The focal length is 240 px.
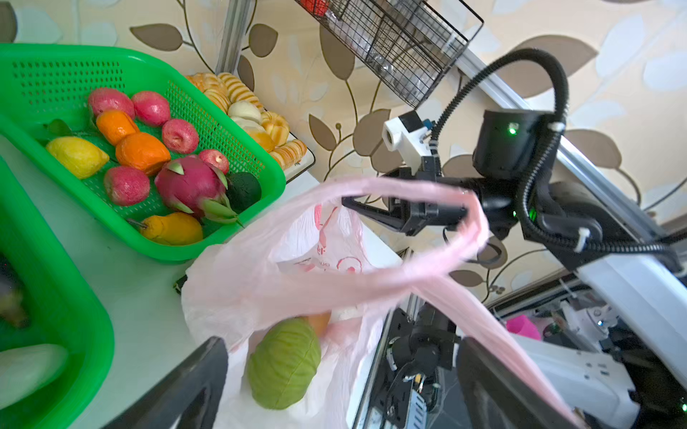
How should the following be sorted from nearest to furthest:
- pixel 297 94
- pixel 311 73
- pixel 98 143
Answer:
pixel 98 143 → pixel 311 73 → pixel 297 94

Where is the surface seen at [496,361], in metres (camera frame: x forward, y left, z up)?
(0.077, -0.050, -0.045)

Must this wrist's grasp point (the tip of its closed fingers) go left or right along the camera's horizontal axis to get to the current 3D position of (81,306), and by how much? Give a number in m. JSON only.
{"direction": "left", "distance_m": 0.238}

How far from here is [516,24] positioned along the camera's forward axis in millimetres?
421

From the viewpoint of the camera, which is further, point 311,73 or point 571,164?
point 311,73

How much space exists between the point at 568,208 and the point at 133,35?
74.9cm

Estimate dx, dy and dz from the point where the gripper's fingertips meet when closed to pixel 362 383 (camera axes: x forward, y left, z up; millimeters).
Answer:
(308, -34, -215)

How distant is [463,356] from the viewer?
0.090 m

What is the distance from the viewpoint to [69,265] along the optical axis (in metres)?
0.225

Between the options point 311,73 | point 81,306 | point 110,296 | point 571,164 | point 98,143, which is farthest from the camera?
point 311,73

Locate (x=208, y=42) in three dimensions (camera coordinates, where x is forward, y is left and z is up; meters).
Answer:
(0.605, 0.342, 0.408)

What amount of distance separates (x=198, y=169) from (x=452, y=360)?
0.463m

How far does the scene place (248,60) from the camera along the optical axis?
26.53 inches

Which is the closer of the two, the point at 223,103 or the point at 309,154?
the point at 223,103

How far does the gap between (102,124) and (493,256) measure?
846 millimetres

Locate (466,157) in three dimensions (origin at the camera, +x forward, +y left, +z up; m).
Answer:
(0.554, -0.285, 0.123)

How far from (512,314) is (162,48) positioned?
1.054 metres

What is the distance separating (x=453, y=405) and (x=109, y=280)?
2.024 feet

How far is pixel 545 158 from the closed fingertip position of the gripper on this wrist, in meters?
0.256

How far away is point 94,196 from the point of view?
270mm

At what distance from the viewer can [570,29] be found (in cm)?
39.8

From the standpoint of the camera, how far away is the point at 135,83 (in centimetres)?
45.1

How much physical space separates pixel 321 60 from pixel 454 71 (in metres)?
0.311

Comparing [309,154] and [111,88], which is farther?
[309,154]

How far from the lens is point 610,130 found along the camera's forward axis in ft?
1.420

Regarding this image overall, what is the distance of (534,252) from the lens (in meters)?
0.589

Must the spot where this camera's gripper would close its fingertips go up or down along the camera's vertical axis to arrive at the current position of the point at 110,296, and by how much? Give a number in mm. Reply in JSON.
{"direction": "down", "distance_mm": 46}
